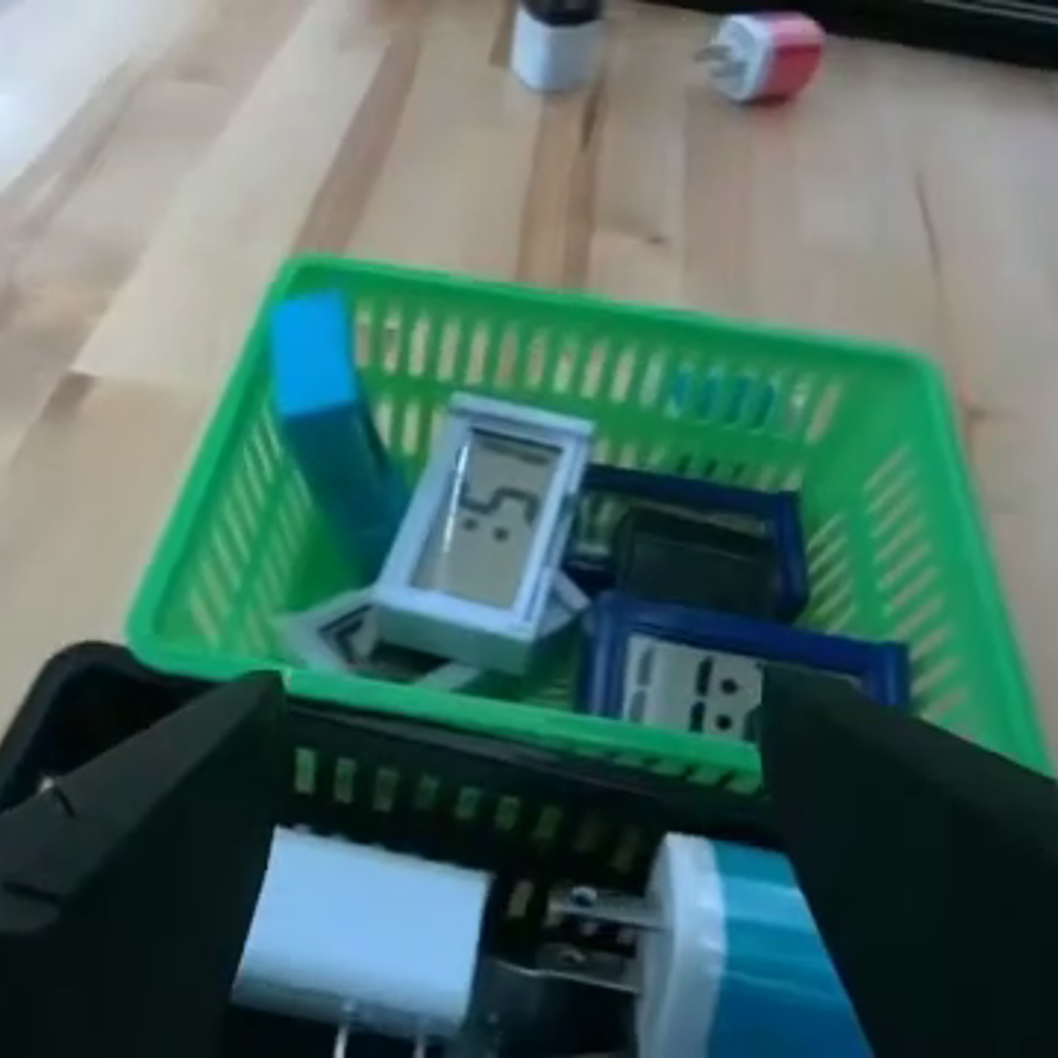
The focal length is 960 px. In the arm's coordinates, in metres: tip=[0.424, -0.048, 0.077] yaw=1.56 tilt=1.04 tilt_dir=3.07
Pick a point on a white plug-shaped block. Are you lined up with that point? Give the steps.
White plug-shaped block: at (360, 927)
Where the gripper would land if lowered straight down: (470, 875)
Offset right in the image ≈ -0.018 m
Offset up in the image ≈ -0.009 m
Image right, in the arm's axes = (cos(yaw), sin(yaw)) = (cos(1.56), sin(1.56)) = (0.011, 1.000)
Image up, in the arm's axes = (-sin(yaw), cos(yaw)) = (-1.000, 0.011)
Move = offset right × image right + offset up × image up = -0.018 × (0.011, 1.000) + (-0.009) × (-1.000, 0.011) = (0.009, -0.018) m
New position = tip + move = (0.424, -0.048) + (0.009, -0.018) = (0.433, -0.066) m
Length of the move = √(0.009² + (-0.018)²) = 0.02012 m
Lined up (within 0.02 m)? 0.02012 ≥ 0.02, so no
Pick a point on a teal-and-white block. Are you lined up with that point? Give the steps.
Teal-and-white block: at (742, 941)
Where the gripper would land if lowered straight down: (470, 875)
Offset right in the image ≈ 0.033 m
Offset up in the image ≈ -0.017 m
Image right, in the arm's axes = (cos(yaw), sin(yaw)) = (cos(1.56), sin(1.56)) = (0.011, 1.000)
Image up, in the arm's axes = (-sin(yaw), cos(yaw)) = (-1.000, 0.011)
Move = offset right × image right + offset up × image up = 0.033 × (0.011, 1.000) + (-0.017) × (-1.000, 0.011) = (0.017, 0.033) m
New position = tip + move = (0.424, -0.048) + (0.017, 0.033) = (0.441, -0.015) m
Length of the move = √(0.017² + 0.033²) = 0.037 m
Lined up (within 0.02 m)? 0.037 ≥ 0.02, so no
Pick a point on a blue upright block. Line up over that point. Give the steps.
Blue upright block: at (321, 383)
Where the gripper would land if lowered straight down: (470, 875)
Offset right in the image ≈ -0.031 m
Offset up in the image ≈ 0.085 m
Image right, in the arm's axes = (cos(yaw), sin(yaw)) = (cos(1.56), sin(1.56)) = (0.011, 1.000)
Image up, in the arm's axes = (-sin(yaw), cos(yaw)) = (-1.000, 0.011)
Move = offset right × image right + offset up × image up = -0.031 × (0.011, 1.000) + 0.085 × (-1.000, 0.011) = (-0.085, -0.030) m
New position = tip + move = (0.424, -0.048) + (-0.085, -0.030) = (0.339, -0.078) m
Length of the move = √((-0.085)² + (-0.030)²) = 0.090 m
Lined up before moving (within 0.02 m)? 0.090 ≥ 0.02, so no
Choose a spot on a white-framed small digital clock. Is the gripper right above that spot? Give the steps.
White-framed small digital clock: at (486, 536)
Where the gripper would land if lowered straight down: (470, 875)
Offset right in the image ≈ 0.005 m
Offset up in the image ≈ 0.075 m
Image right, in the arm's axes = (cos(yaw), sin(yaw)) = (cos(1.56), sin(1.56)) = (0.011, 1.000)
Image up, in the arm's axes = (-sin(yaw), cos(yaw)) = (-1.000, 0.011)
Move = offset right × image right + offset up × image up = 0.005 × (0.011, 1.000) + 0.075 × (-1.000, 0.011) = (-0.075, 0.006) m
New position = tip + move = (0.424, -0.048) + (-0.075, 0.006) = (0.349, -0.042) m
Length of the move = √((-0.075)² + 0.006²) = 0.075 m
Lined up (within 0.02 m)? 0.075 ≥ 0.02, so no
